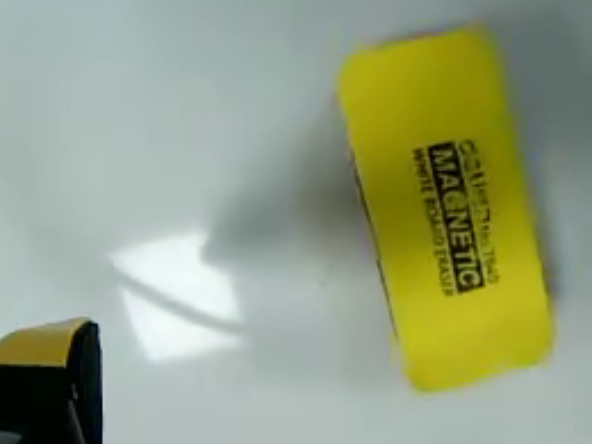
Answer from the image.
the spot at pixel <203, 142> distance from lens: 17.0 centimetres
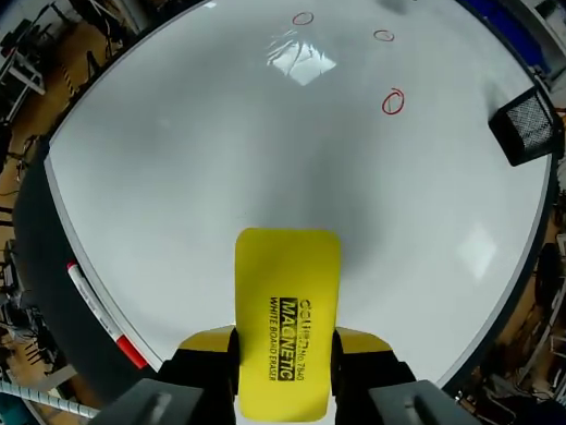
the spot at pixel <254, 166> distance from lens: 18.5 centimetres
